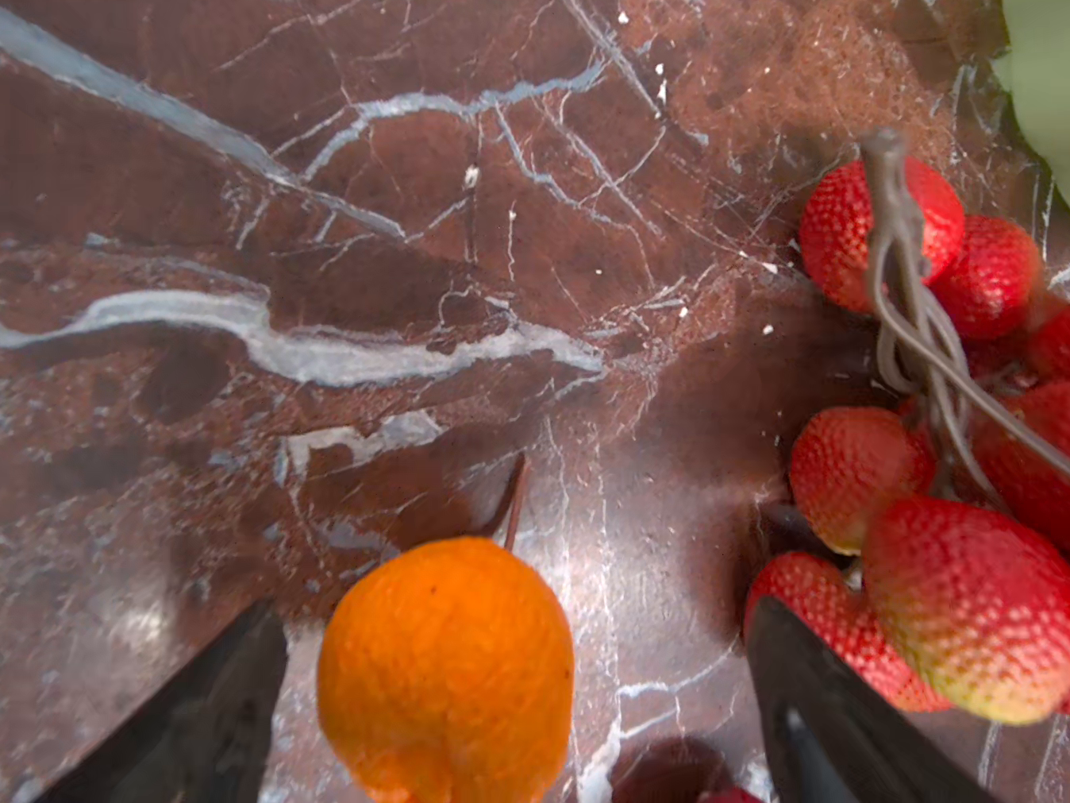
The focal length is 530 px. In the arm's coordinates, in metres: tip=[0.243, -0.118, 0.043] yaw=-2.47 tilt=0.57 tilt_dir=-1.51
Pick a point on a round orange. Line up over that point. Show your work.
Round orange: at (448, 674)
Where the gripper would land: (510, 633)
Error right in the image ≈ -0.012 m
Error up in the image ≈ -0.001 m
Image right, in the arm's axes = (cos(yaw), sin(yaw)) = (cos(-2.47), sin(-2.47)) = (-0.783, -0.622)
Image up, in the arm's axes = (-sin(yaw), cos(yaw)) = (0.622, -0.783)
Move = error right × image right + error up × image up = -0.012 × (-0.783, -0.622) + (-0.001) × (0.622, -0.783) = (0.009, 0.008) m
Target = tip + move = (0.243, -0.118) + (0.009, 0.008) = (0.252, -0.110) m
Length of the move = √(0.009² + 0.008²) = 0.012 m
Lined up already (within 0.02 m)? 0.012 < 0.02, so yes
